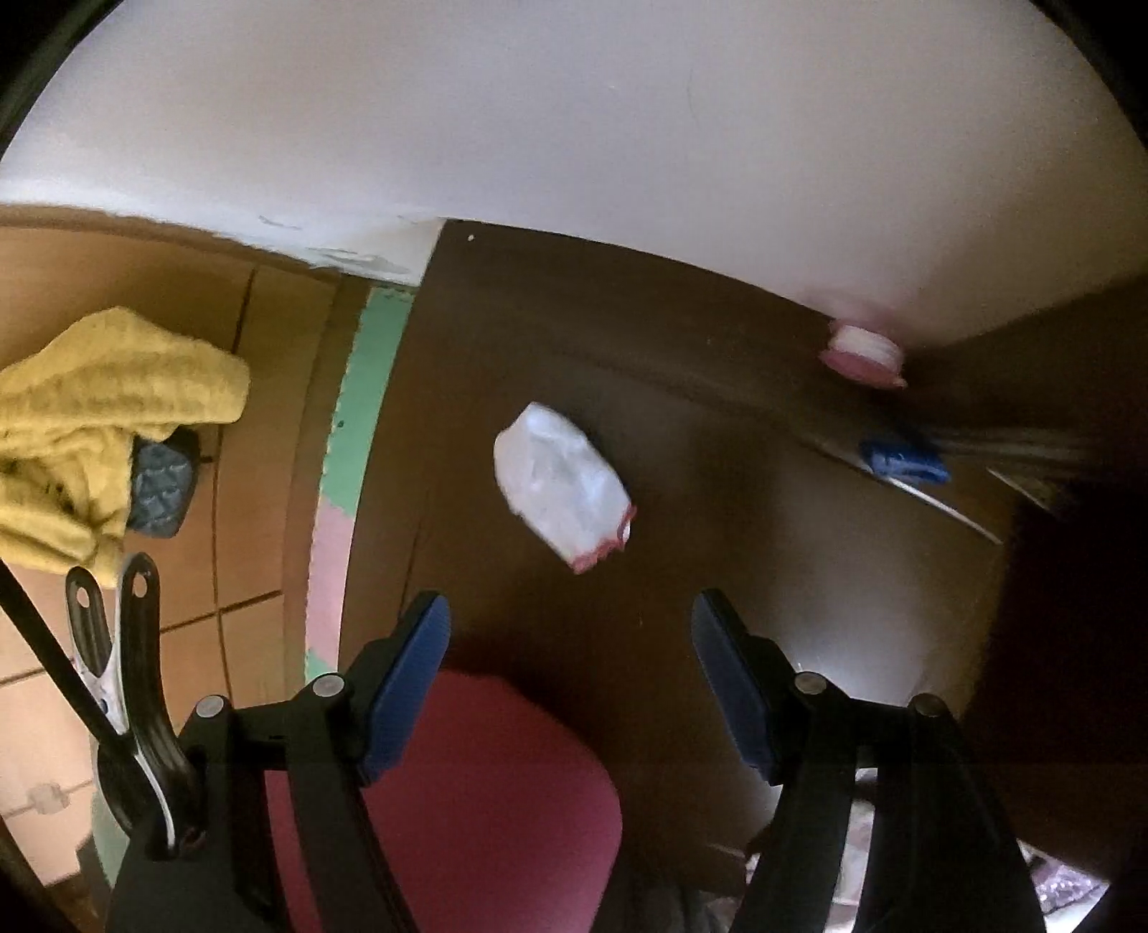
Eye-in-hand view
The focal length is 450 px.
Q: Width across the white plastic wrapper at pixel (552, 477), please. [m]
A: Approx. 0.052 m
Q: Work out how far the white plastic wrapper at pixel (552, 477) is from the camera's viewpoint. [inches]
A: Approx. 8.5 in
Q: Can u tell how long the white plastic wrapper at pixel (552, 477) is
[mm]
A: Approx. 83 mm
